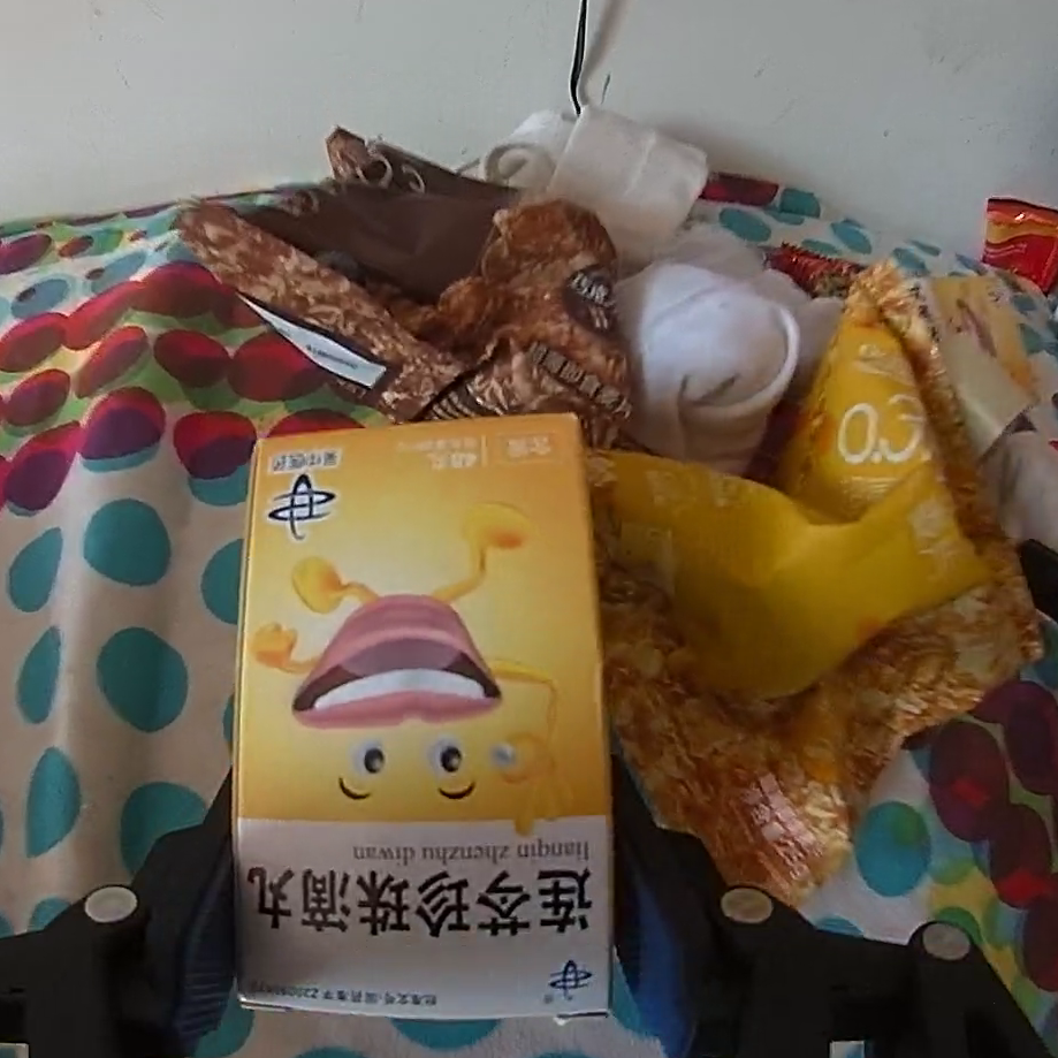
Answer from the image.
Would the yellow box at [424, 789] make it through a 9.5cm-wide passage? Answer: Yes
